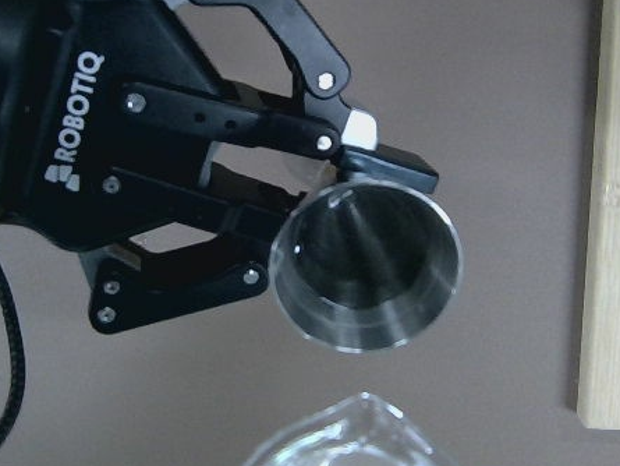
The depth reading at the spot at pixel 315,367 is 43.2 centimeters.
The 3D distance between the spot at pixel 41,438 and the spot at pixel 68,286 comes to 12.0 centimeters.
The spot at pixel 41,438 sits 46.7 centimeters from the camera.
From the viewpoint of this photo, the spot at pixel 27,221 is 18.7 centimeters away.
